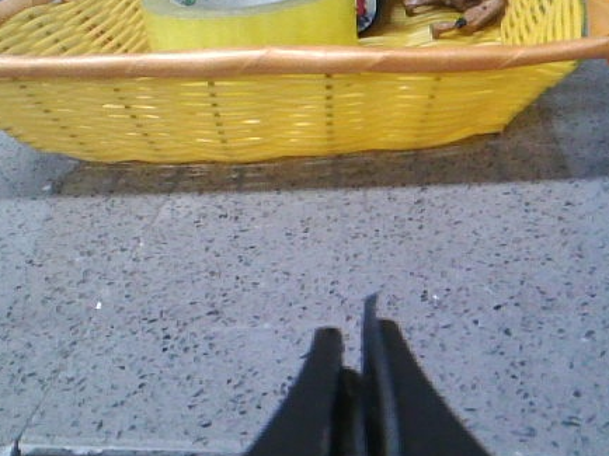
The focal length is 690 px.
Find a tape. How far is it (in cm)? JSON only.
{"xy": [316, 16], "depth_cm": 33.2}
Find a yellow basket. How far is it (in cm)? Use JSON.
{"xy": [55, 63], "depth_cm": 27.1}
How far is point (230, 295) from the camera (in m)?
0.241
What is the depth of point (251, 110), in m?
0.285
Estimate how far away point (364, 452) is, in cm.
10.3
